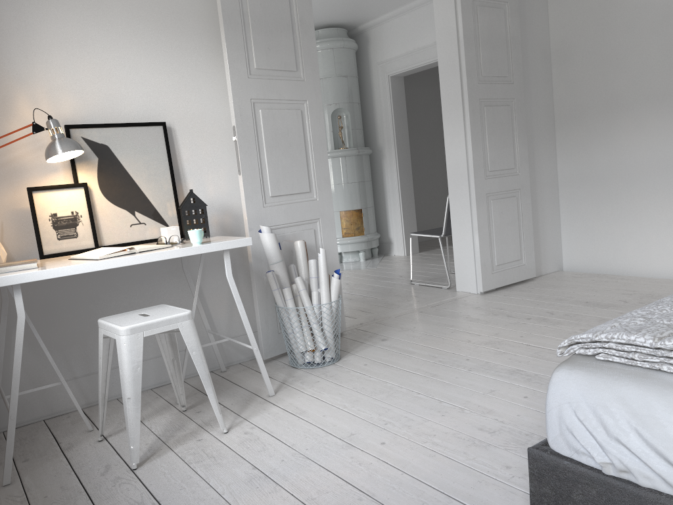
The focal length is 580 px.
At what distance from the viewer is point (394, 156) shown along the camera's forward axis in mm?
6951

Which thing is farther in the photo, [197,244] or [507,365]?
[507,365]

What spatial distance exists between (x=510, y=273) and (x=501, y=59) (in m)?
1.68

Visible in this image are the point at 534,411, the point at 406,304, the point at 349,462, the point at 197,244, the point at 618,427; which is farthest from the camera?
the point at 406,304

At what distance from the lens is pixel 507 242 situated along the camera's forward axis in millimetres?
4645

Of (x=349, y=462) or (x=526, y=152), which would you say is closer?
(x=349, y=462)

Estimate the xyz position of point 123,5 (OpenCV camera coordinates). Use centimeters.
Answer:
(-108, -124, 296)

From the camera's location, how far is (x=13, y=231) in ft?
8.92

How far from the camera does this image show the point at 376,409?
8.22ft

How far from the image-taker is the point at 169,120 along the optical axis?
3121mm

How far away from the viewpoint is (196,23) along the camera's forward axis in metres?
3.18

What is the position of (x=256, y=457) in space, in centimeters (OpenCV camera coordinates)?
(-30, 78, 219)

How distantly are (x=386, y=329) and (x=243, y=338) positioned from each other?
950 mm

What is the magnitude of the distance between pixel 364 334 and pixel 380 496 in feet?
6.31

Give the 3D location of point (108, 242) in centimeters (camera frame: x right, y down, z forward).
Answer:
(-113, -4, 288)

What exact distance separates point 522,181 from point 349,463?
332 centimetres

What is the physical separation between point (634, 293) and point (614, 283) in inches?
14.6

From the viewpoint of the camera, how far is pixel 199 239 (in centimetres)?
259

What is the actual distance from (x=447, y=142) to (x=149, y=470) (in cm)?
332

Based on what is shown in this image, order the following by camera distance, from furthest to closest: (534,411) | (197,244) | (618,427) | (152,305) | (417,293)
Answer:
(417,293)
(152,305)
(197,244)
(534,411)
(618,427)

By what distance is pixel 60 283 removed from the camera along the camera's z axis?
9.33 feet

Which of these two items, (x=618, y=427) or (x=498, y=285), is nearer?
(x=618, y=427)

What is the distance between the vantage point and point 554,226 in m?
5.10
